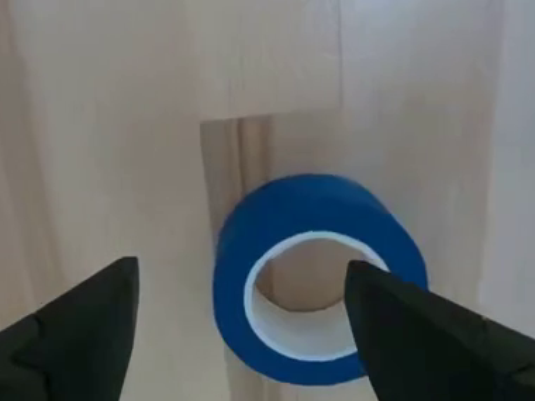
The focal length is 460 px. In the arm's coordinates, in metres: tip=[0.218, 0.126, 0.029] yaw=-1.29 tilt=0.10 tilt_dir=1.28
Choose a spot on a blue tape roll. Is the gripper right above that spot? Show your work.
Blue tape roll: at (310, 206)
Going straight down, the gripper lands at: (244, 246)
Offset right in the image ≈ 0.017 m
Offset up in the image ≈ 0.012 m
Image right, in the arm's axes = (cos(yaw), sin(yaw)) = (cos(-1.29), sin(-1.29)) = (0.277, -0.961)
Image up, in the arm's axes = (-sin(yaw), cos(yaw)) = (0.961, 0.277)
Move = offset right · image right + offset up · image up = 0.017 · (0.277, -0.961) + 0.012 · (0.961, 0.277) = (0.016, -0.013) m
New position = tip + move = (0.218, 0.126) + (0.016, -0.013) = (0.234, 0.113) m
Distance to move = √(0.016² + (-0.013)²) = 0.021 m
Lined up (within 0.02 m)? 0.021 ≥ 0.02, so no
